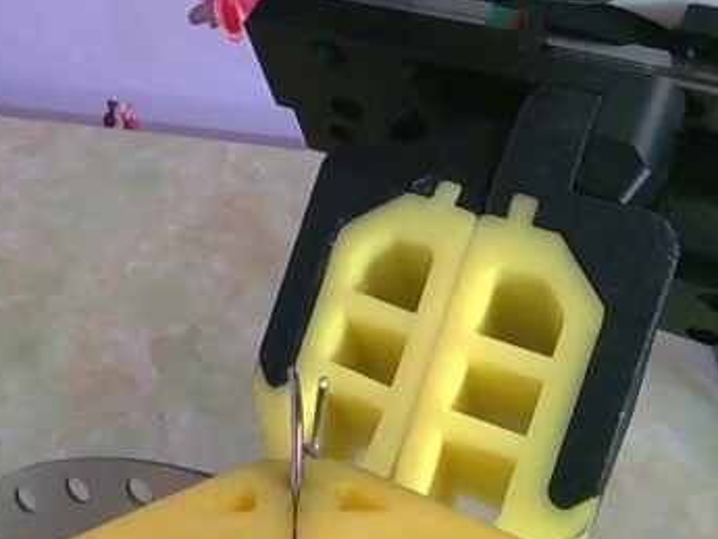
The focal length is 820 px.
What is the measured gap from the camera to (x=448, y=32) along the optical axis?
0.413 ft

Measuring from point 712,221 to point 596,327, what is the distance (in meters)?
0.041

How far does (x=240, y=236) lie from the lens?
0.549 meters

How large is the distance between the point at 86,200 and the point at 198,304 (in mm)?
161

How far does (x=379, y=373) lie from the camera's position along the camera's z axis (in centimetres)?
12.8

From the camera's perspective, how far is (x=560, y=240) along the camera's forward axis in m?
0.113

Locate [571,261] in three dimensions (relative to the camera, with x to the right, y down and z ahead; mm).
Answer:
(28, -1, 112)

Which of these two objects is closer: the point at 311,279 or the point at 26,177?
the point at 311,279

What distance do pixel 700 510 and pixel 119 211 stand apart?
15.71 inches

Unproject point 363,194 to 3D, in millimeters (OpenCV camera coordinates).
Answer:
(0, -11, 123)

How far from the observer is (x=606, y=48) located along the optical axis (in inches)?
4.87

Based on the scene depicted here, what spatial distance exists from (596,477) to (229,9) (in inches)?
25.39

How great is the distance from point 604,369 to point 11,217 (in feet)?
1.713

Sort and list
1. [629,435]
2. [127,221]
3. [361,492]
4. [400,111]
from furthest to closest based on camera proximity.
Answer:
1. [127,221]
2. [629,435]
3. [400,111]
4. [361,492]

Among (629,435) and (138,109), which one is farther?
(138,109)

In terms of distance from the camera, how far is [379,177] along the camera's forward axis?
4.85 inches

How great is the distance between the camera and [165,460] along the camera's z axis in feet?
1.224

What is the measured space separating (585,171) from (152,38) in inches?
26.09

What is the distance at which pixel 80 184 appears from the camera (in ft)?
1.974

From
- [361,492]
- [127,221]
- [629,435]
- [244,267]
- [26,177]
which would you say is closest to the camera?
[361,492]

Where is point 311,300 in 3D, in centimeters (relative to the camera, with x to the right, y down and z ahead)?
(-0.7, 0.5, 12.3)

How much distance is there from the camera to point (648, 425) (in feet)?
1.373

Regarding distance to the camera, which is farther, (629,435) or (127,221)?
(127,221)
